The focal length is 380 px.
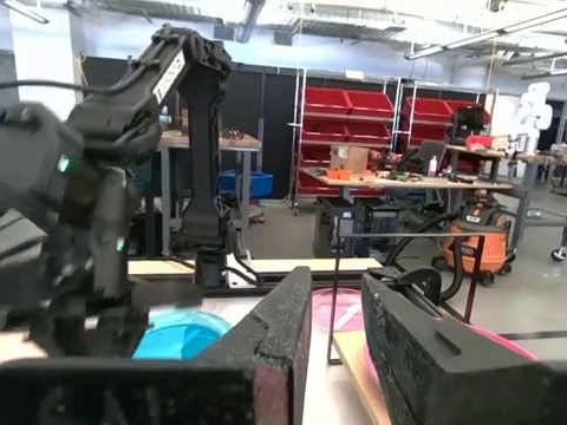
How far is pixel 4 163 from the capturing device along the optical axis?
26.1 centimetres

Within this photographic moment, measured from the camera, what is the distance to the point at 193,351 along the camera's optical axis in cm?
51.1

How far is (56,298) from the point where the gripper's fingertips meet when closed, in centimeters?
25.2

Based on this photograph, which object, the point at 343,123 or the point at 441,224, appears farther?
the point at 343,123

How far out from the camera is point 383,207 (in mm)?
3069

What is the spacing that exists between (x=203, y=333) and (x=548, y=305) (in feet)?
9.063

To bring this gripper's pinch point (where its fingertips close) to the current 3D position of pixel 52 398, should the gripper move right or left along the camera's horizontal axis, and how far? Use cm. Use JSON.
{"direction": "left", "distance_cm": 3.6}

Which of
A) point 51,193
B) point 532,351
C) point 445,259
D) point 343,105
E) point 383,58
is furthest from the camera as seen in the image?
point 383,58

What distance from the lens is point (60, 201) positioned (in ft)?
0.902

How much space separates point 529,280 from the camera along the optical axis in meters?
2.897

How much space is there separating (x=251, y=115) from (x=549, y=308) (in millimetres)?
3087

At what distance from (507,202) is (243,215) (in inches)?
93.04

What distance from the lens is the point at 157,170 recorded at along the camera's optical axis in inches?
104.71

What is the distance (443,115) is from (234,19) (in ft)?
8.657

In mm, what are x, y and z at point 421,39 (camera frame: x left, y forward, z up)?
(-1692, 4608, 2124)

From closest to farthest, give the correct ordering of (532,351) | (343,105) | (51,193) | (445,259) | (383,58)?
(51,193) → (532,351) → (445,259) → (343,105) → (383,58)

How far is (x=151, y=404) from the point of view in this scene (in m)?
0.037

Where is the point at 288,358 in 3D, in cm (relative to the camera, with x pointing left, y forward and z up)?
(-0.1, 6.0, -2.3)

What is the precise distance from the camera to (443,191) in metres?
3.579

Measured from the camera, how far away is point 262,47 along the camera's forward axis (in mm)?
4556

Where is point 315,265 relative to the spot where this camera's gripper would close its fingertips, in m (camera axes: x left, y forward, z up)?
(-0.056, 0.700, -0.093)

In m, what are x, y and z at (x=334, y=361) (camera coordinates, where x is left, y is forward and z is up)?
(-0.069, 0.505, -0.199)

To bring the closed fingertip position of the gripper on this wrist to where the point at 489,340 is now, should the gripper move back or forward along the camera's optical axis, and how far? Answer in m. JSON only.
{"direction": "back", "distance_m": 0.047}

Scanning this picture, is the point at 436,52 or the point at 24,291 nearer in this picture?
the point at 24,291

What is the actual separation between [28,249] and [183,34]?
331 millimetres

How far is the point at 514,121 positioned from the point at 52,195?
3604 mm

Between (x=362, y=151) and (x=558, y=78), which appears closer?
(x=362, y=151)
